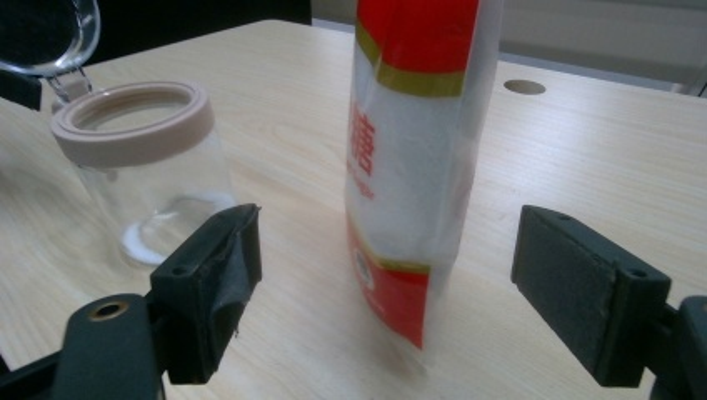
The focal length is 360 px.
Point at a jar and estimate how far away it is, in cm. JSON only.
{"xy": [134, 130], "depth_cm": 17.6}
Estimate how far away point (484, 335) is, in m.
0.188
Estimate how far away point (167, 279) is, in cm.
6.4
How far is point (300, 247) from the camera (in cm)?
24.1
